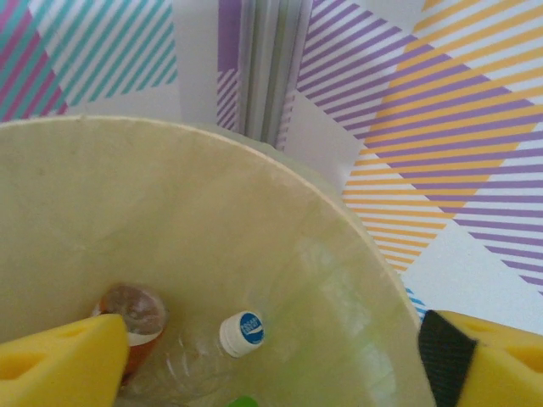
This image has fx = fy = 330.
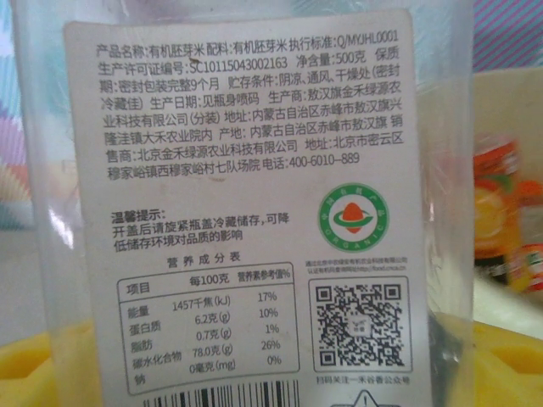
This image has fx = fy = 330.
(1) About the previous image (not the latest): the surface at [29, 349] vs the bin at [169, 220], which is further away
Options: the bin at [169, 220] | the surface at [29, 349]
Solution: the bin at [169, 220]
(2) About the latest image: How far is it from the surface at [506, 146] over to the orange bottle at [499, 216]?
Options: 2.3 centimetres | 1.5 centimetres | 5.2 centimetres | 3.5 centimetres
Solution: 5.2 centimetres
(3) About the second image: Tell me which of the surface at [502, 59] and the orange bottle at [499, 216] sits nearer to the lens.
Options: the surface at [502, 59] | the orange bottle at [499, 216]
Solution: the orange bottle at [499, 216]
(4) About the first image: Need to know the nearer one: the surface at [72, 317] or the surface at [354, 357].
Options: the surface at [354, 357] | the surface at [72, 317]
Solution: the surface at [354, 357]
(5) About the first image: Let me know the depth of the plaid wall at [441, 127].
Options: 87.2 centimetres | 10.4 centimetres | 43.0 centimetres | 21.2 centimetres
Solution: 21.2 centimetres
